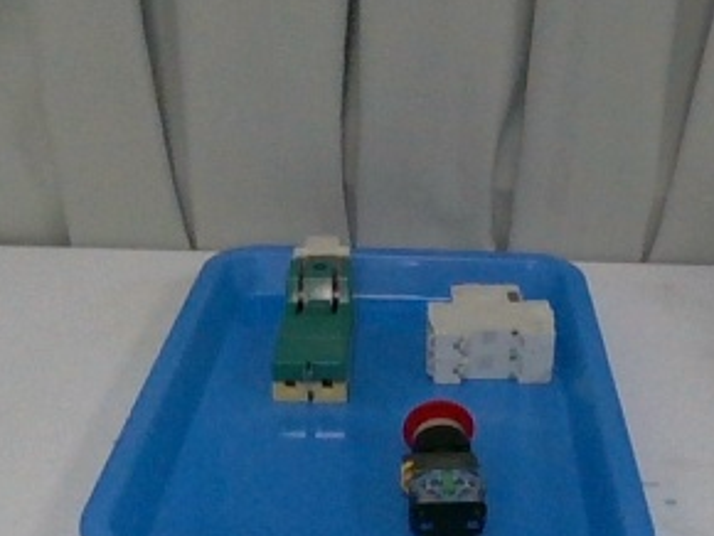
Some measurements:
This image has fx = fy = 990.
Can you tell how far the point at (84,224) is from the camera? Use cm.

Roughly 76.0 centimeters from the viewpoint.

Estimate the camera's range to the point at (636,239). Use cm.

Approximately 73.2 centimeters.

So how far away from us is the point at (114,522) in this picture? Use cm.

45.0 centimeters from the camera.

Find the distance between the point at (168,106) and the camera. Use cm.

The camera is 72.0 centimeters from the point at (168,106).

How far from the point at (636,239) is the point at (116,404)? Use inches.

Looks like 15.5 inches.

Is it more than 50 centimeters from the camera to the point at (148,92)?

yes

